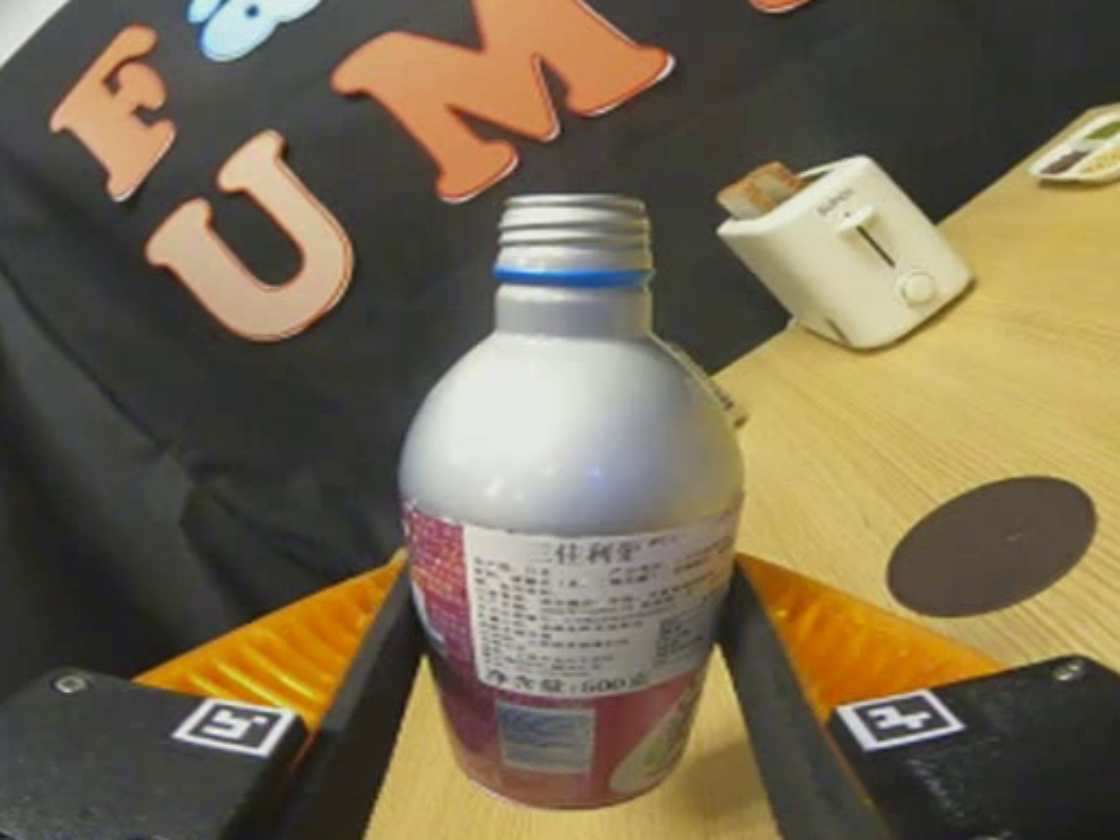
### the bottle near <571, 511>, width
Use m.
0.057

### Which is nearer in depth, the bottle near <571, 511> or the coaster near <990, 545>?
bottle

